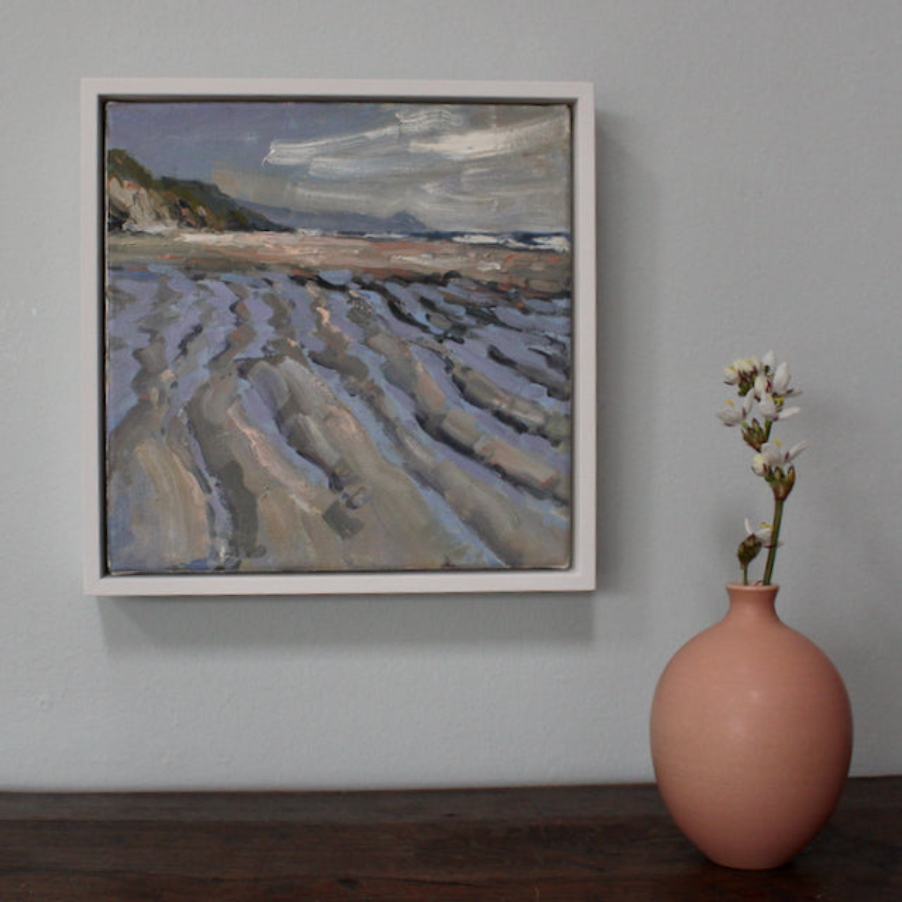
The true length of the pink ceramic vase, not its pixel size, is 14.7cm.
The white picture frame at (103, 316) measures 30.6cm across.
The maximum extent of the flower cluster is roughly 12.2cm.
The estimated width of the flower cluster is 4.5cm.
